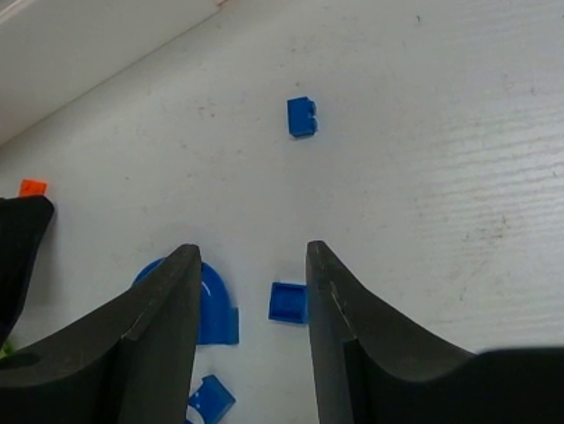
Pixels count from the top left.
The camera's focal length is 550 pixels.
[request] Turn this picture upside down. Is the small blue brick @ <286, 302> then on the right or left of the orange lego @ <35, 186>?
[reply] left
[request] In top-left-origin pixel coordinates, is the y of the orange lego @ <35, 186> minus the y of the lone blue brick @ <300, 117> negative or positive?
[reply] positive
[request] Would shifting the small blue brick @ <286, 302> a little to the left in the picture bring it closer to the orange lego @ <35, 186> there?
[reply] yes
